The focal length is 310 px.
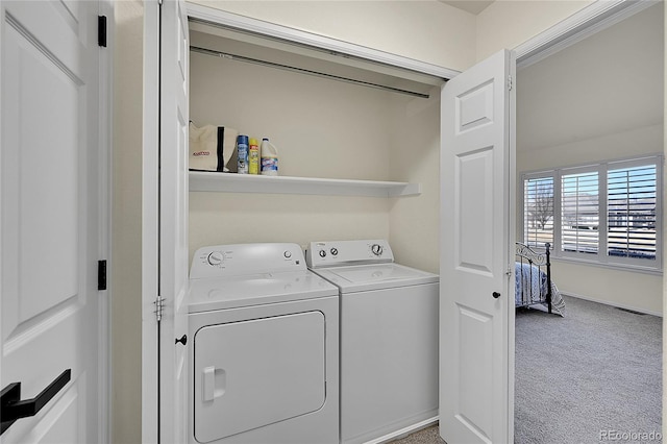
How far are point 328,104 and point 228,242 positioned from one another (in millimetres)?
1338

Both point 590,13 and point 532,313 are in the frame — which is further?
point 532,313

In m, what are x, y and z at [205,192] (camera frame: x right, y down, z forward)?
(-0.86, -0.20, 2.07)

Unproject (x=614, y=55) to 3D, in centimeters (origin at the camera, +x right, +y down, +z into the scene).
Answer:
(241, -143, 263)

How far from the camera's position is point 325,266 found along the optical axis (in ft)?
7.40

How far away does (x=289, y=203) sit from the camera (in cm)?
232

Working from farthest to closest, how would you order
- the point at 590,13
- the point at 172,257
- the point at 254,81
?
the point at 254,81 → the point at 590,13 → the point at 172,257

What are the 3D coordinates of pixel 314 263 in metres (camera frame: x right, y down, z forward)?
(-0.14, 0.30, 2.21)

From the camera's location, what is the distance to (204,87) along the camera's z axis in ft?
6.80

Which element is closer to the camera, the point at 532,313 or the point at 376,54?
the point at 376,54

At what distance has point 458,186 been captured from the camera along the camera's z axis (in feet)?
5.71

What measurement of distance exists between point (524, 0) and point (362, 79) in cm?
119

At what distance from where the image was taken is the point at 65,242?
866mm

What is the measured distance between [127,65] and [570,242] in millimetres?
5987

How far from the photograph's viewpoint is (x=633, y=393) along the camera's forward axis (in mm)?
2287

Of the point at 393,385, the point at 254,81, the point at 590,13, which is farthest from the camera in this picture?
the point at 254,81

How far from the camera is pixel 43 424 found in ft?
2.48

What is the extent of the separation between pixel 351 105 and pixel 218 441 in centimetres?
241

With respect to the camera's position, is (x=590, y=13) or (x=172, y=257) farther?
(x=590, y=13)

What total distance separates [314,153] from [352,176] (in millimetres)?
388

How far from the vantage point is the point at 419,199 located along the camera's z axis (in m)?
2.27

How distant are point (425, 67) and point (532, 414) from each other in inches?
91.5

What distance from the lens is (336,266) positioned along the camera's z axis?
230 cm
